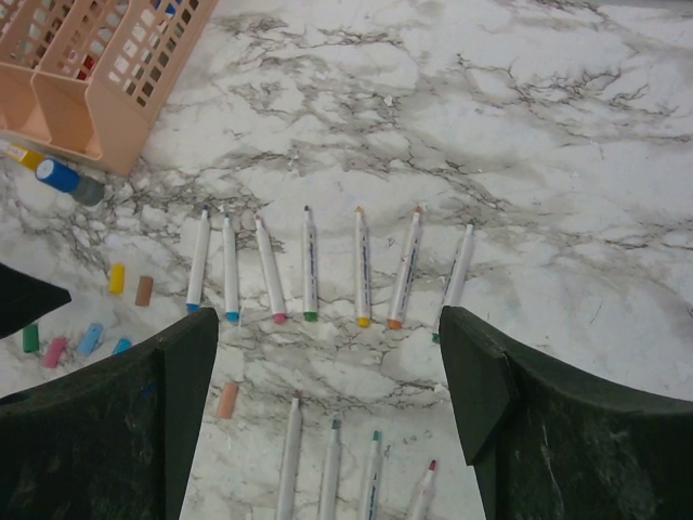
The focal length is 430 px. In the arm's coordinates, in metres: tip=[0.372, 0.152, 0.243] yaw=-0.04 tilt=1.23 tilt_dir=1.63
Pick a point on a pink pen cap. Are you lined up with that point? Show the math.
Pink pen cap: at (59, 343)
Spot straight below the gripper: (407, 369)
Error right in the picture ≈ -0.368 m
Error up in the picture ≈ 0.035 m
Picture right, in the arm's axes = (cos(yaw), sin(yaw)) = (cos(-0.04), sin(-0.04)) = (0.999, -0.040)
Picture up, in the arm's axes = (-sin(yaw), cos(yaw)) = (0.040, 0.999)
Move = error right × picture right + error up × picture up = -0.368 × (0.999, -0.040) + 0.035 × (0.040, 0.999) = (-0.366, 0.050) m
New position = tip + move = (0.372, 0.152) + (-0.366, 0.050) = (0.006, 0.202) m
Distance to move = √((-0.366)² + 0.050²) = 0.369 m
Lined up (within 0.02 m)? 0.369 ≥ 0.02, so no
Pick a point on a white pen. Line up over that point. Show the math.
White pen: at (407, 260)
Spot straight below the gripper: (407, 369)
Error right in the picture ≈ 0.007 m
Error up in the picture ≈ 0.090 m
Picture right, in the arm's axes = (cos(yaw), sin(yaw)) = (cos(-0.04), sin(-0.04)) = (0.999, -0.040)
Picture up, in the arm's axes = (-sin(yaw), cos(yaw)) = (0.040, 0.999)
Move = error right × picture right + error up × picture up = 0.007 × (0.999, -0.040) + 0.090 × (0.040, 0.999) = (0.011, 0.090) m
New position = tip + move = (0.372, 0.152) + (0.011, 0.090) = (0.383, 0.242) m
Distance to move = √(0.011² + 0.090²) = 0.091 m
Already lined up (within 0.02 m)? 0.091 ≥ 0.02, so no
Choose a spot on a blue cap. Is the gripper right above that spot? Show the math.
Blue cap: at (54, 173)
Spot straight below the gripper: (407, 369)
Error right in the picture ≈ -0.346 m
Error up in the picture ≈ 0.200 m
Picture right, in the arm's axes = (cos(yaw), sin(yaw)) = (cos(-0.04), sin(-0.04)) = (0.999, -0.040)
Picture up, in the arm's axes = (-sin(yaw), cos(yaw)) = (0.040, 0.999)
Move = error right × picture right + error up × picture up = -0.346 × (0.999, -0.040) + 0.200 × (0.040, 0.999) = (-0.338, 0.214) m
New position = tip + move = (0.372, 0.152) + (-0.338, 0.214) = (0.034, 0.366) m
Distance to move = √((-0.338)² + 0.214²) = 0.400 m
Lined up (within 0.02 m)? 0.400 ≥ 0.02, so no
